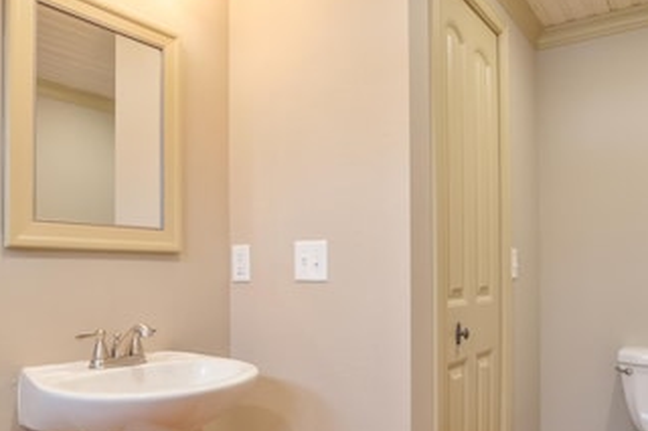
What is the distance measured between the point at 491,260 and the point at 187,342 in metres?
1.14

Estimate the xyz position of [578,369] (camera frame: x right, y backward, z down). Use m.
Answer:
(1.16, -2.40, 0.71)

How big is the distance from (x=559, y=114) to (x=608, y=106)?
20 cm

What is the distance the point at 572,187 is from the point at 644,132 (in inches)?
14.1

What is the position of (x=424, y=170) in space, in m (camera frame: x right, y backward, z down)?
(0.28, -1.55, -0.12)

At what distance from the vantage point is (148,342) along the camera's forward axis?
61.5 inches

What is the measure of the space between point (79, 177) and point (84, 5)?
0.45m

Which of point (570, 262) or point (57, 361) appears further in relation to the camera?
point (570, 262)

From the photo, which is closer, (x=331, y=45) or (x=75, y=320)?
(x=75, y=320)

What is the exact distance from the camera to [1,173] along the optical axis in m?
1.31

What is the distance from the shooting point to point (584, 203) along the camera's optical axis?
247 cm

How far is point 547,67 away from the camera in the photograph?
2648 millimetres

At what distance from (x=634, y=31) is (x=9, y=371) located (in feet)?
8.72

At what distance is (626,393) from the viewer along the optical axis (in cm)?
213

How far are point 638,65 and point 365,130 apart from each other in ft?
5.08

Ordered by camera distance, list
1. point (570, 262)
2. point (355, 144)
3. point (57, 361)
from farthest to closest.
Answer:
point (570, 262) → point (355, 144) → point (57, 361)

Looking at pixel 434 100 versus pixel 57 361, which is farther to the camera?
pixel 434 100

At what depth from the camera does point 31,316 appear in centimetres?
132

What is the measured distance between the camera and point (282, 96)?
1.76 meters

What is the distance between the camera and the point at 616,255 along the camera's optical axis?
2.37 metres

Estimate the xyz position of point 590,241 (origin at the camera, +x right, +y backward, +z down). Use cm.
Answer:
(121, -244, 13)

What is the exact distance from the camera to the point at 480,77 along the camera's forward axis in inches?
81.2

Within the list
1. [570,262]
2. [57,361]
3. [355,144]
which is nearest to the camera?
[57,361]
